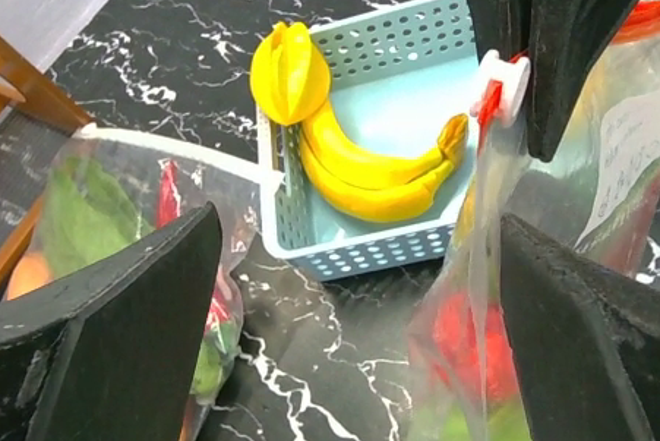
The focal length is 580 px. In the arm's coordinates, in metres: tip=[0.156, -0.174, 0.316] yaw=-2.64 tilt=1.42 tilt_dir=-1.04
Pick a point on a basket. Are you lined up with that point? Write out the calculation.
Basket: pixel (385, 46)
Spot straight below the gripper: (443, 401)
Error right in the image: about -0.028 m
Error up in the image: about 0.296 m
Image right, in the arm's axes = (cos(yaw), sin(yaw)) = (cos(-2.64), sin(-2.64)) = (-0.877, -0.481)
Image up, in the arm's axes = (-sin(yaw), cos(yaw)) = (0.481, -0.877)
Move = error right * image right + error up * image up = -0.028 * (-0.877, -0.481) + 0.296 * (0.481, -0.877) = (0.167, -0.246) m
Goal = tip + move = (0.156, -0.174) + (0.167, -0.246) = (0.323, -0.420) m
Length of the move = sqrt(0.167^2 + (-0.246)^2) = 0.297 m
Lined up (within 0.02 m)? 0.297 >= 0.02, so no
